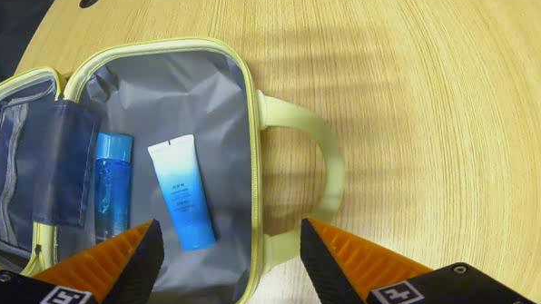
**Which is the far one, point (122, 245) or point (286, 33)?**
point (286, 33)

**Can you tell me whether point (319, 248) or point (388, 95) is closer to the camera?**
point (319, 248)

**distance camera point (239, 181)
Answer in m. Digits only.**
0.256

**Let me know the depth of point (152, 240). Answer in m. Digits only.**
0.139

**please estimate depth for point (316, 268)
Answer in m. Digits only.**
0.129

